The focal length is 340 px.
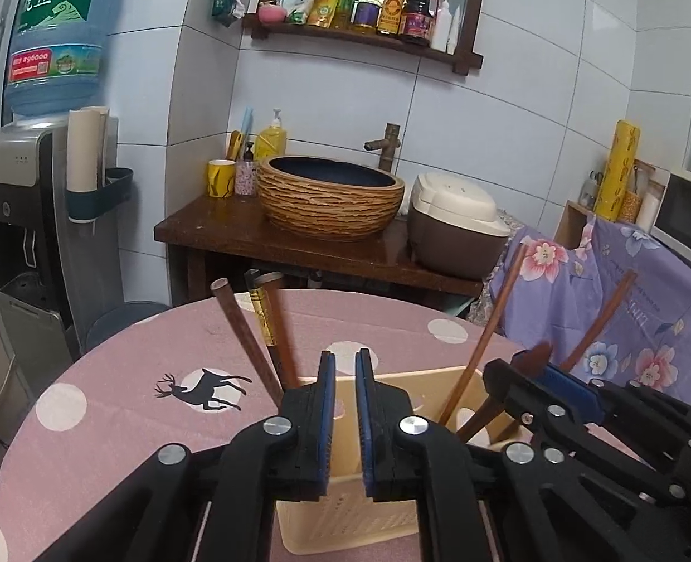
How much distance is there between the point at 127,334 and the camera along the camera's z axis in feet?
1.286

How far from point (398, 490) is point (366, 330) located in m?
0.448

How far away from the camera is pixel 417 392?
0.223 meters

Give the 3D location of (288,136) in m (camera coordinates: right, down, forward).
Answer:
(-0.188, -0.473, 1.041)

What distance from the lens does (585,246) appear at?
910mm

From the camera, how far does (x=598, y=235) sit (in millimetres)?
896

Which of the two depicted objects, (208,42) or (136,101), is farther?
(208,42)

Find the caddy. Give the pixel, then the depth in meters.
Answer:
(345, 512), 0.171 meters

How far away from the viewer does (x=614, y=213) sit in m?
0.881

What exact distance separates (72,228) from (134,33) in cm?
49.0

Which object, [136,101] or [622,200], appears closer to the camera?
[136,101]

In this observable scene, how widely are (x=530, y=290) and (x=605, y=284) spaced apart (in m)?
0.375

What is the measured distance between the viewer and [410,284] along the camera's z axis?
2.469 feet

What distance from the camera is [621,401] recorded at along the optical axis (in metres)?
0.111

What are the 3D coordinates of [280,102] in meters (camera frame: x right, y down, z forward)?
(-0.211, -0.577, 0.991)

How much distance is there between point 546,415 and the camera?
0.341 feet

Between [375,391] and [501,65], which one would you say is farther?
[501,65]

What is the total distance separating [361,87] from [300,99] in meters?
0.202
